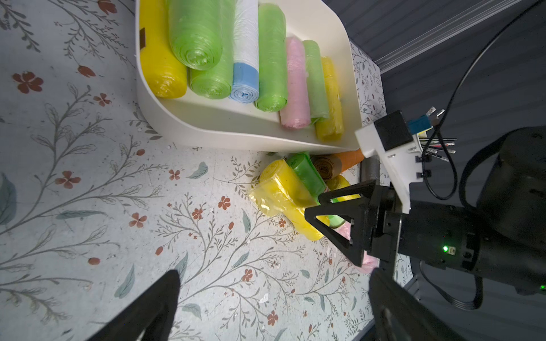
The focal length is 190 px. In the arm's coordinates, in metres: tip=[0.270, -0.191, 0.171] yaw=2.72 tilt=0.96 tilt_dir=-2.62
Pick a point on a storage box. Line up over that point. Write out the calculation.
Storage box: at (186, 126)
Spot straight below the gripper: (182, 248)
Offset right in the picture ≈ -0.029 m (measured parallel to the ground, though from here the point appears right of the landing spot)
Offset up in the picture ≈ 0.097 m
Picture right, in the arm's axes = (cos(yaw), sin(yaw)) = (cos(2.72), sin(2.72)) = (-0.912, 0.409)
Picture up, in the arm's axes = (-sin(yaw), cos(yaw)) = (-0.409, -0.912)
Move = offset right × picture right + offset up × picture up = -0.029 × (-0.912, 0.409) + 0.097 × (-0.409, -0.912) = (-0.013, -0.100) m
Goal = tip + move = (0.270, -0.191) + (-0.013, -0.100) = (0.257, -0.291) m
Distance to move = √((-0.013)² + (-0.100)²) = 0.101 m
Already lined up (within 0.02 m)? 0.101 ≥ 0.02, so no
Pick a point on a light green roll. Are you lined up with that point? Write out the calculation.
Light green roll: at (194, 16)
Spot straight below the gripper: (182, 248)
Offset right in the picture ≈ -0.035 m (measured parallel to the ground, though from here the point appears right of the landing spot)
Offset up in the picture ≈ 0.191 m
Picture right, in the arm's axes = (cos(yaw), sin(yaw)) = (cos(2.72), sin(2.72)) = (-0.912, 0.409)
Picture up, in the arm's axes = (-sin(yaw), cos(yaw)) = (-0.409, -0.912)
Move = offset right × picture right + offset up × picture up = -0.035 × (-0.912, 0.409) + 0.191 × (-0.409, -0.912) = (-0.046, -0.189) m
Goal = tip + move = (0.270, -0.191) + (-0.046, -0.189) = (0.224, -0.380) m
Distance to move = √((-0.046)² + (-0.189)²) = 0.195 m
Lined up (within 0.02 m)? 0.195 ≥ 0.02, so no
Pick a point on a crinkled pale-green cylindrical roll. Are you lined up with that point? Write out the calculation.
Crinkled pale-green cylindrical roll: at (313, 63)
Spot straight below the gripper: (182, 248)
Offset right in the picture ≈ 0.175 m
Offset up in the picture ≈ 0.287 m
Picture right, in the arm's axes = (cos(yaw), sin(yaw)) = (cos(2.72), sin(2.72)) = (-0.912, 0.409)
Picture up, in the arm's axes = (-sin(yaw), cos(yaw)) = (-0.409, -0.912)
Move = offset right × picture right + offset up × picture up = 0.175 × (-0.912, 0.409) + 0.287 × (-0.409, -0.912) = (-0.277, -0.190) m
Goal = tip + move = (0.270, -0.191) + (-0.277, -0.190) = (-0.007, -0.381) m
Distance to move = √((-0.277)² + (-0.190)²) = 0.336 m
Lined up (within 0.02 m)? 0.336 ≥ 0.02, so no
